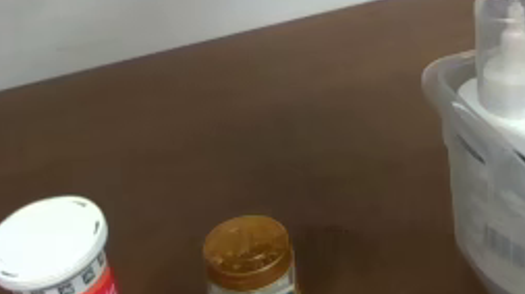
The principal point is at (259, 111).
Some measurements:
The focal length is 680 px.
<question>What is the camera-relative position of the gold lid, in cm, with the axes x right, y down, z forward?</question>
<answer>(-0.4, 5.9, 29.6)</answer>
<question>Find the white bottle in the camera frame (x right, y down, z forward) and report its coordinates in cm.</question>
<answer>(9.9, -0.6, 26.2)</answer>
